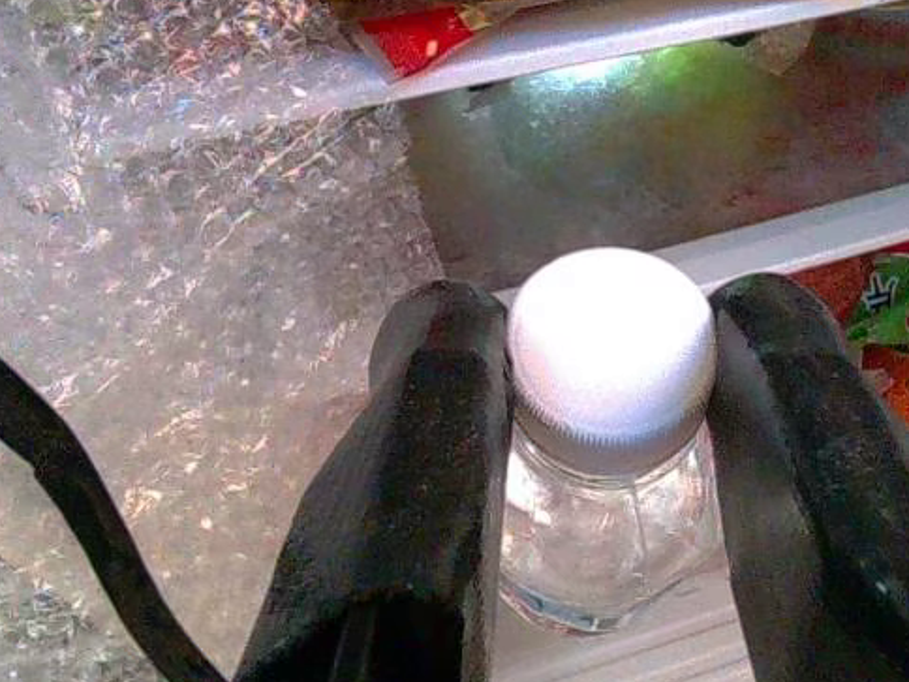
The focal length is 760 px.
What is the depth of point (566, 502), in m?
0.102
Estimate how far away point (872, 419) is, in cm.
6.7
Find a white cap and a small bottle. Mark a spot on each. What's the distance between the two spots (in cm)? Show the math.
White cap: pixel (609, 329), depth ≈ 9.0 cm
Small bottle: pixel (609, 513), depth ≈ 10.5 cm
Offset in the image plane ≈ 2.6 cm
Depth offset = 10.5 − 9.0 = 1.5 cm
Straight-line distance = √(offset in the image plane² + depth offset²) = √(2.6² + 1.5²) = 3.0 cm
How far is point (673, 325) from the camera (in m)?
0.090
